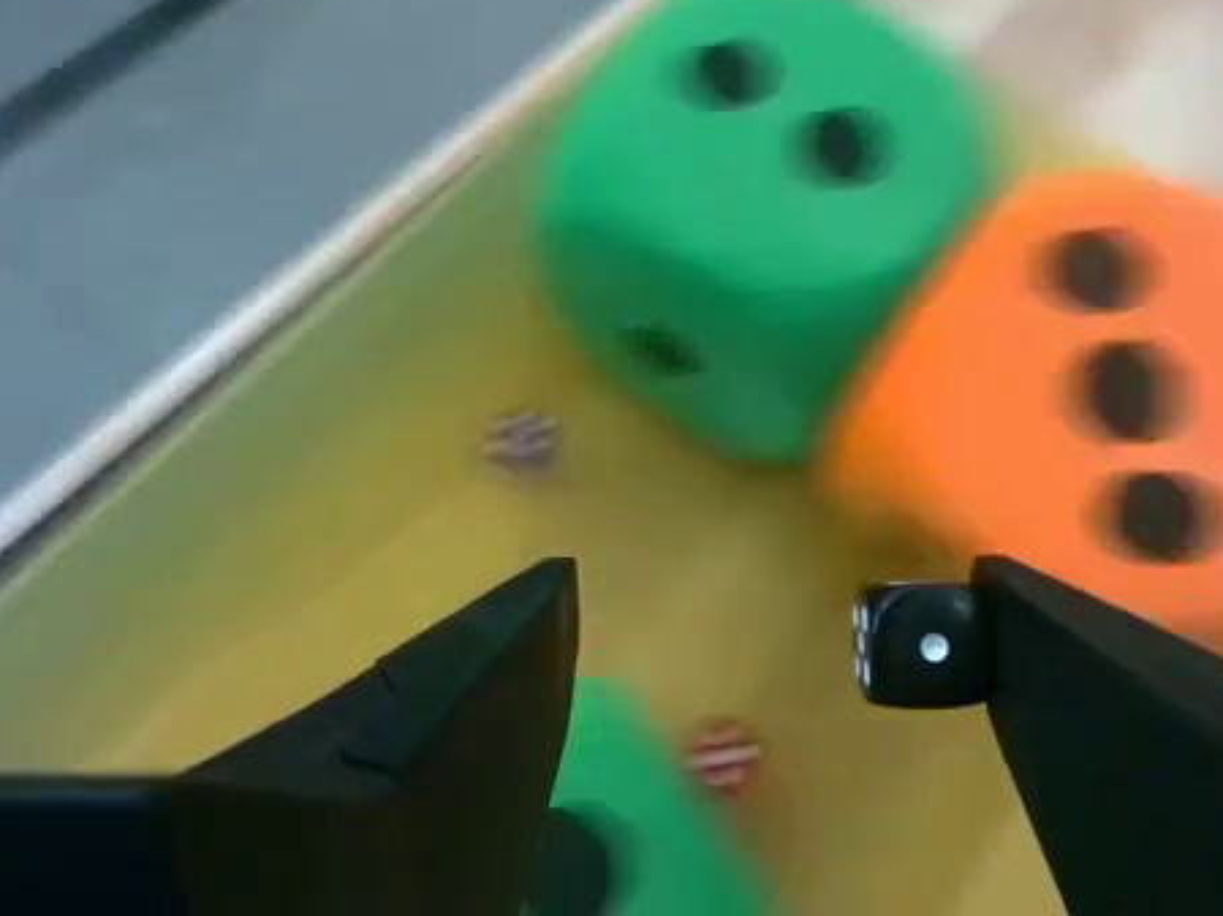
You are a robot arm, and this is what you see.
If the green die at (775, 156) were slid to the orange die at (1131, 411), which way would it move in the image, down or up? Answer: down
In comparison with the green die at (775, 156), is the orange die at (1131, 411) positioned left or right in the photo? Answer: right
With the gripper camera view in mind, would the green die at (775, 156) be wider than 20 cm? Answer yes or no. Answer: No.
